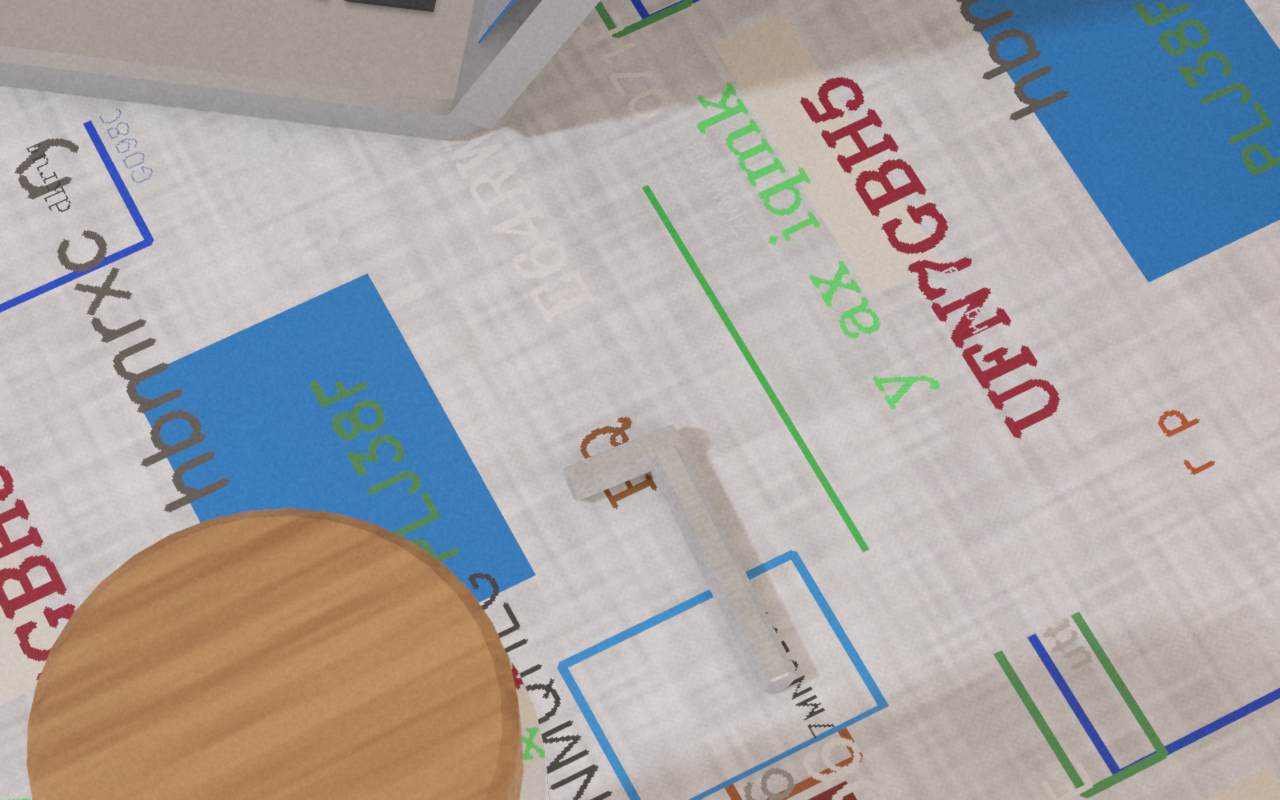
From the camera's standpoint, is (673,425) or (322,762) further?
(673,425)

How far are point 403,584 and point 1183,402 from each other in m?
0.212

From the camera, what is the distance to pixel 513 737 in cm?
42.2

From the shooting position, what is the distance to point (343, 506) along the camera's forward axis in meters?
0.595

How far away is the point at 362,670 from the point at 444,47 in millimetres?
219

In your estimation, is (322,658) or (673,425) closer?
(322,658)

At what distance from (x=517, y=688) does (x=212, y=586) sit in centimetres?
4.1

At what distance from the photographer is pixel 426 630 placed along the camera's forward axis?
1.400ft

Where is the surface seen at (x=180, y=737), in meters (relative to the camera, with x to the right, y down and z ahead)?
(-0.055, 0.040, 0.421)

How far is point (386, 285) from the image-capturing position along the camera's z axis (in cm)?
61.4

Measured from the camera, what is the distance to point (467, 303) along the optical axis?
61.2cm

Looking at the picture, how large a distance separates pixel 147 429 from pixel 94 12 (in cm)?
7.8

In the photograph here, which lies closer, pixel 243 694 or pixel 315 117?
pixel 243 694

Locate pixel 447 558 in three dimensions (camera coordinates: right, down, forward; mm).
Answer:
(-32, 26, 590)

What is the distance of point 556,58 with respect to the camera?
635mm

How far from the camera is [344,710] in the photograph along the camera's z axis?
16.61 inches

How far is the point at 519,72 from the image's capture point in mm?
601

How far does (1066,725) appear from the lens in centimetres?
57.5

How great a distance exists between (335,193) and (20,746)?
0.374 feet

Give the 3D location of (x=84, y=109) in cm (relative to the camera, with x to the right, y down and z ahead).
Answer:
(-9.9, -5.2, 63.1)

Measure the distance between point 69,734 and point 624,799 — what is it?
0.541ft
